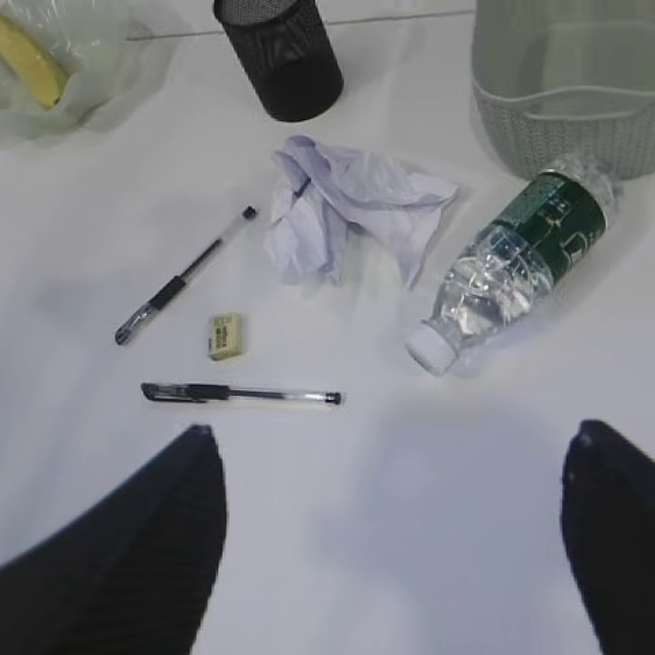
The bottle at (521, 255) is positioned to the gripper's right.
Seen from the wrist camera, the pen at (167, 294) is offset from the fingertips by 16.8 cm to the left.
Right now, the eraser at (224, 341) is 38.6 cm from the gripper tips.
The pen at (167, 294) lies at roughly 53.1 cm from the camera.
